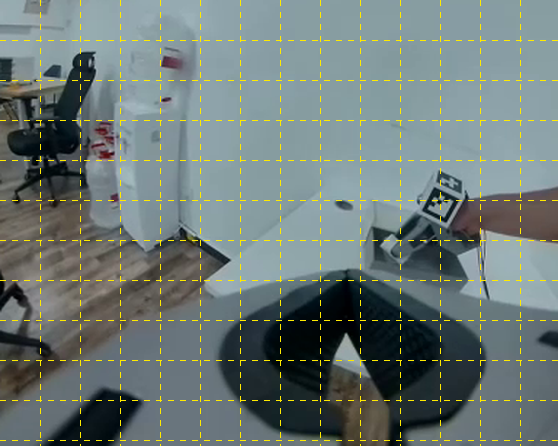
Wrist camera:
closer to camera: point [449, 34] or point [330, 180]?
point [449, 34]
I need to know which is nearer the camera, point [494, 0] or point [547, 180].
point [494, 0]
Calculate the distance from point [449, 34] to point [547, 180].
0.623 meters
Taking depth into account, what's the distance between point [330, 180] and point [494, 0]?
0.900 meters
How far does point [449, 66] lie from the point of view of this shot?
0.421 meters
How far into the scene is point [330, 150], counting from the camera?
0.767 meters
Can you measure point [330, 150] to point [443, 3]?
0.671 meters
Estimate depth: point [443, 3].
0.330 meters
